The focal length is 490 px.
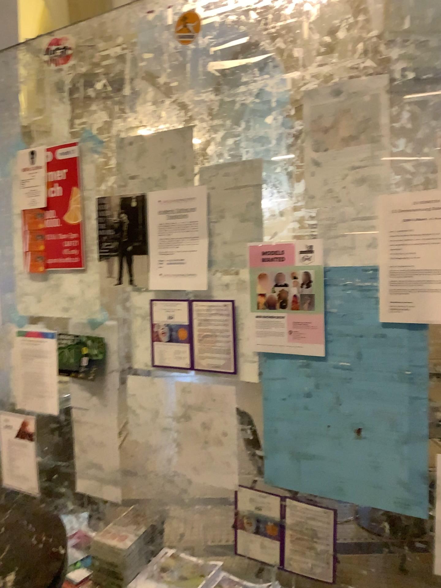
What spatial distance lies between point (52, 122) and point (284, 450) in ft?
4.29

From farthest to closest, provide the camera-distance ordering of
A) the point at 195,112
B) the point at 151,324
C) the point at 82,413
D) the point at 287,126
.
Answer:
1. the point at 82,413
2. the point at 151,324
3. the point at 195,112
4. the point at 287,126

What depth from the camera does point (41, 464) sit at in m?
1.78

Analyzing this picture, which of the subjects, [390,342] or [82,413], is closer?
[390,342]

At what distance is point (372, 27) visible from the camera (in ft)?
3.83

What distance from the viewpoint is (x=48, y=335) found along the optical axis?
69.4 inches

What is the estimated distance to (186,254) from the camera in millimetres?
1426

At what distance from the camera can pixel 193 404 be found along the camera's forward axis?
4.85 feet

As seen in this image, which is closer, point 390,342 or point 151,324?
point 390,342

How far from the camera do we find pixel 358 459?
123cm

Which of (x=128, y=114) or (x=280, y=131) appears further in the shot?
(x=128, y=114)

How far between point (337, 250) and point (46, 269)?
1.04m

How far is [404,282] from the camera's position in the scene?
1.13 m

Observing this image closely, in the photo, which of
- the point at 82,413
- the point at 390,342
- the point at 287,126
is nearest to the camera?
the point at 390,342

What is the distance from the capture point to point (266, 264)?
1298mm

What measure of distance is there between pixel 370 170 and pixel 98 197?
871 millimetres

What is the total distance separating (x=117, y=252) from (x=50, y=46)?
75 cm

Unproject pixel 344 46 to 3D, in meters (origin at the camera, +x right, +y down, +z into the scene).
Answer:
(0.30, -0.59, 1.19)

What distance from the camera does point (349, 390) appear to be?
124cm

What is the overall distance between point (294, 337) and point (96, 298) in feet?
2.37

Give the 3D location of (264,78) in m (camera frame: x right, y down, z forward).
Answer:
(0.12, -0.56, 1.30)

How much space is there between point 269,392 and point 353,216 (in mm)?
523

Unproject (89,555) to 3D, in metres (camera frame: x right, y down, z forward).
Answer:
(-0.48, 1.00, 1.82)
